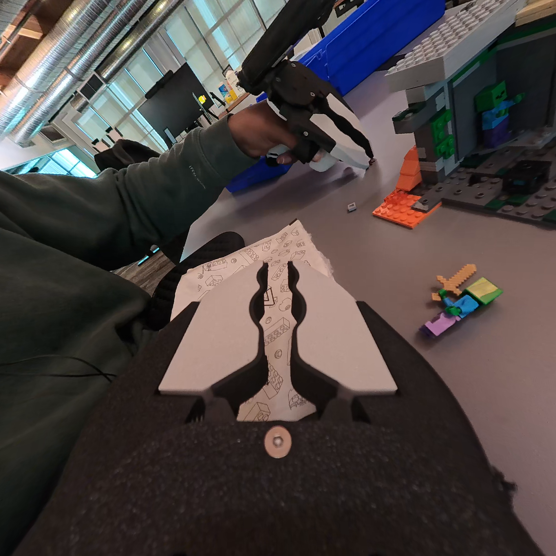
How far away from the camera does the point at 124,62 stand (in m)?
4.89

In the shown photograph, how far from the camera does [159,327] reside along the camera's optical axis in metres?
0.33

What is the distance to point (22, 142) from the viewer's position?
4388 millimetres

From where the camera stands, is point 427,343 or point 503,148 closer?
point 427,343

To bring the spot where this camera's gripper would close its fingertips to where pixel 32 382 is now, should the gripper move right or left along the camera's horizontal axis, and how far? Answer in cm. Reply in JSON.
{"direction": "left", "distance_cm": 21.4}

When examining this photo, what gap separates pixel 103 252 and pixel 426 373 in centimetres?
45.3

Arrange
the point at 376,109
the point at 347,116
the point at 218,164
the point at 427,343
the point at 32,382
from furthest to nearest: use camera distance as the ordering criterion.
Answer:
the point at 376,109 → the point at 218,164 → the point at 347,116 → the point at 32,382 → the point at 427,343

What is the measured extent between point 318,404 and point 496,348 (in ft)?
0.36

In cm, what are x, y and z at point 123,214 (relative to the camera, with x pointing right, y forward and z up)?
(-25.3, 38.2, 10.4)

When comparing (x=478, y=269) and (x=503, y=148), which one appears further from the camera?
(x=503, y=148)

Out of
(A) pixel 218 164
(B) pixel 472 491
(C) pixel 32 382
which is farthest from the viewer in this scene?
(A) pixel 218 164

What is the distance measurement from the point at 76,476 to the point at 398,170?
31.7 centimetres

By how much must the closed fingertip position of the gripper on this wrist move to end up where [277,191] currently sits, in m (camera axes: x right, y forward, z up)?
(-0.001, 0.271, 0.146)

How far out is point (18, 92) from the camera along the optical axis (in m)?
3.68

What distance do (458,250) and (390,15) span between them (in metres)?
0.62

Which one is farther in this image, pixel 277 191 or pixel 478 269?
pixel 277 191

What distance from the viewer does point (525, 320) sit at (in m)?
0.12

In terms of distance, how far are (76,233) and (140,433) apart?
15.66 inches

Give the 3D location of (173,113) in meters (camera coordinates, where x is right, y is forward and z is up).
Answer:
(-2.052, 4.561, 3.219)

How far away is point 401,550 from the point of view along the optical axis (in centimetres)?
3.7

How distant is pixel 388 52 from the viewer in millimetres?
525

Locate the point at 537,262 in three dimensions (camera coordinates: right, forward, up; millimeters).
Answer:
(147, 133, 9)

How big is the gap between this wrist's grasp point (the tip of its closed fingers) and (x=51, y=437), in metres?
0.24

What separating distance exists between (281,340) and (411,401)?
0.426ft

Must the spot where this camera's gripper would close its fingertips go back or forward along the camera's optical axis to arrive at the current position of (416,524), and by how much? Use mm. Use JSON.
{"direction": "back", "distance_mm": 105}

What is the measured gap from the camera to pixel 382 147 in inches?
12.12

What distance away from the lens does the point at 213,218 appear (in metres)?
0.52
